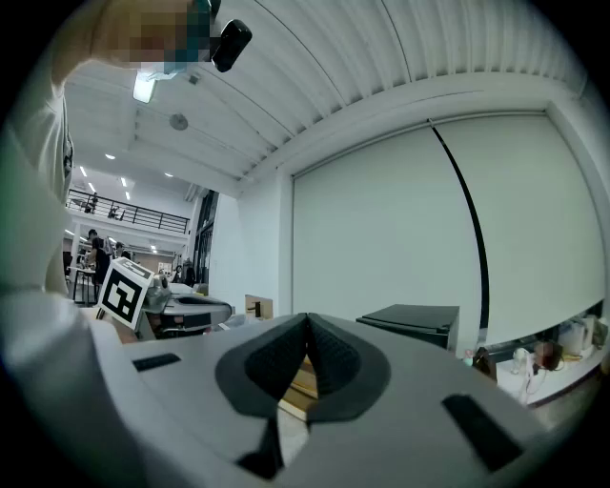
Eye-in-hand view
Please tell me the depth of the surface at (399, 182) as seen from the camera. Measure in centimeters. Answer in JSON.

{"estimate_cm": 109.9}

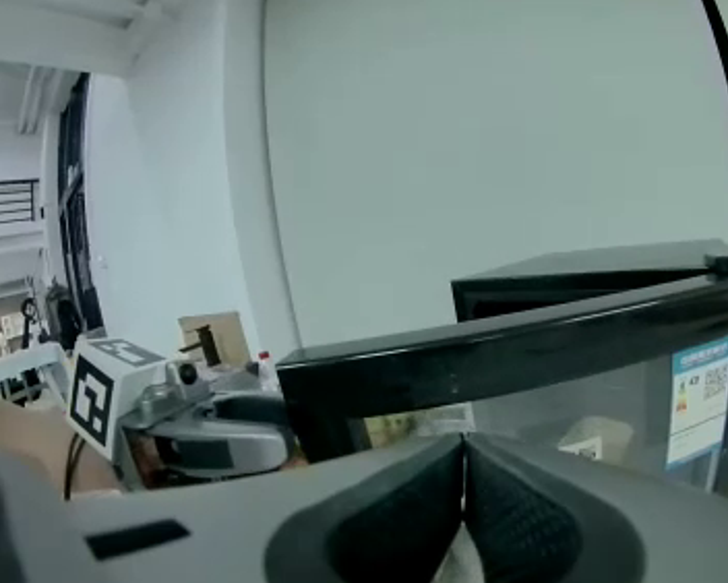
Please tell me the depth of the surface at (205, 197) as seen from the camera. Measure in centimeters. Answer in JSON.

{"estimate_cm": 136.8}

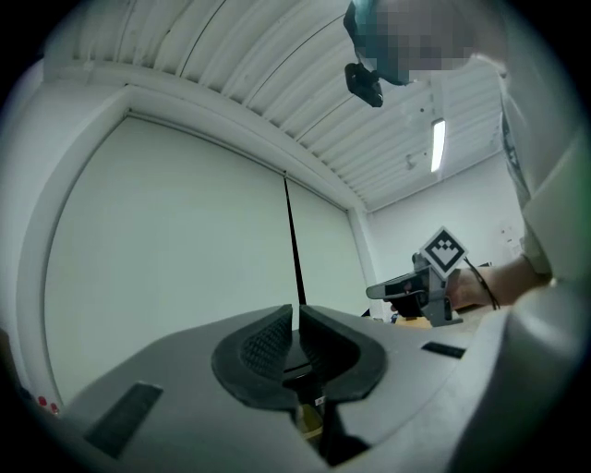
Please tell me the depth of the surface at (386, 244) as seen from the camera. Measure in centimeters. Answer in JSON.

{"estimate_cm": 310.6}

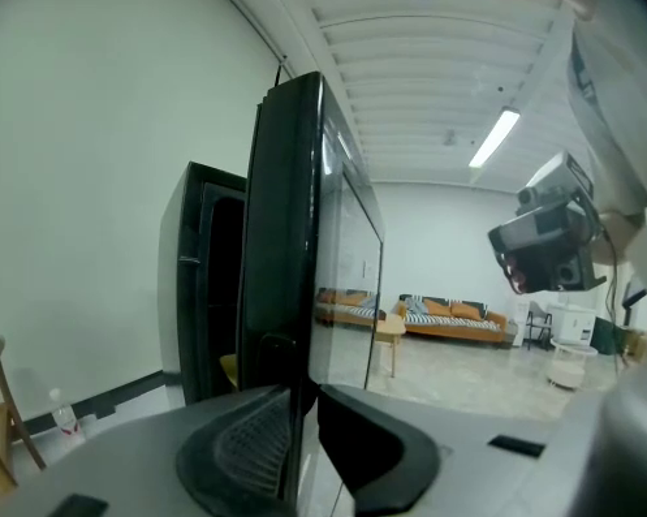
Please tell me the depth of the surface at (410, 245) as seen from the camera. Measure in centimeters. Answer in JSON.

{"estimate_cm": 356.3}

